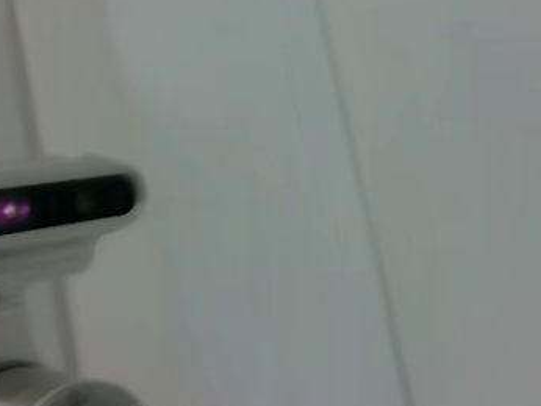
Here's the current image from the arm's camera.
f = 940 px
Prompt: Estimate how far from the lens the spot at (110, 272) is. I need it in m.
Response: Estimated at 1.231 m.

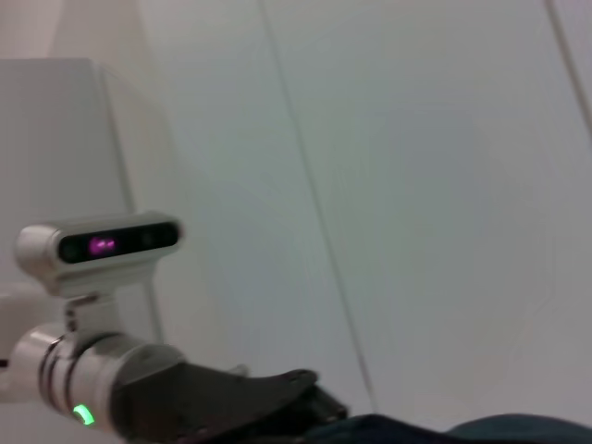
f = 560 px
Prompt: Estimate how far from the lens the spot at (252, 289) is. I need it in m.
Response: Estimated at 0.940 m.

